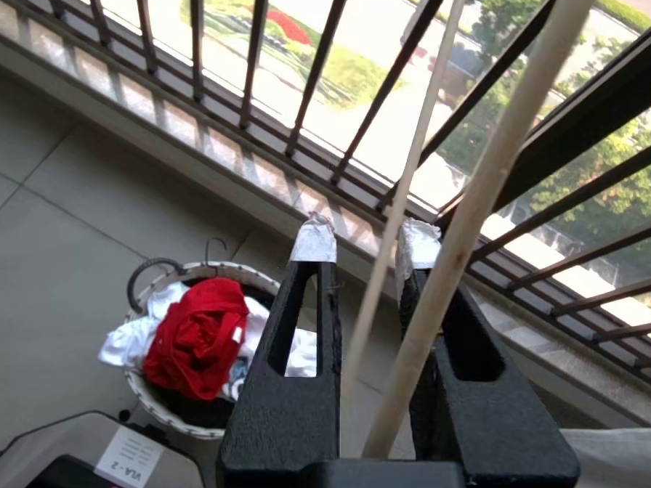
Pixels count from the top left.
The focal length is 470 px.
**Question:** What's the camera depth reading for the garment at column 197, row 345?
a. 0.221 m
b. 0.114 m
c. 0.428 m
d. 0.829 m
**Answer:** d. 0.829 m

**Question:** What's the 3D distance the garment at column 197, row 345 to the laundry basket at column 150, row 399?
a. 0.334 m
b. 0.092 m
c. 0.175 m
**Answer:** c. 0.175 m

**Question:** Find the distance between the laundry basket at column 150, row 399 and the camera.
a. 0.896 m
b. 1.272 m
**Answer:** a. 0.896 m

**Question:** Could you work out the distance between the spot at pixel column 282, row 27 and the spot at pixel column 325, row 146?
a. 0.306 m
b. 0.177 m
**Answer:** a. 0.306 m

